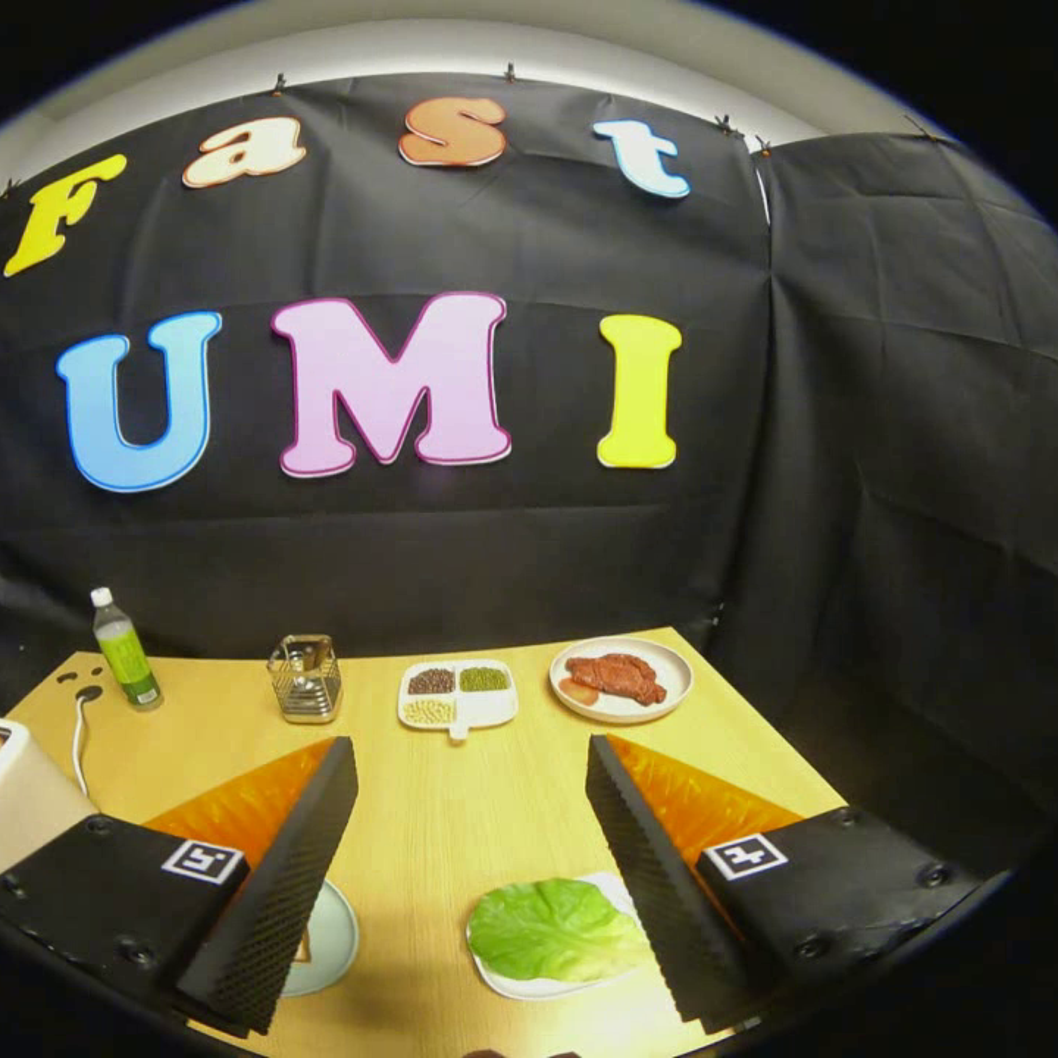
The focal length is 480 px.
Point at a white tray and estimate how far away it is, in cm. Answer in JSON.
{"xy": [482, 707], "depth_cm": 60.2}
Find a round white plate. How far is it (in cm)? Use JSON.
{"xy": [619, 710], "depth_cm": 58.3}
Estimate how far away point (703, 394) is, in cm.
77.5
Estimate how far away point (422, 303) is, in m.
0.65
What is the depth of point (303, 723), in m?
0.59
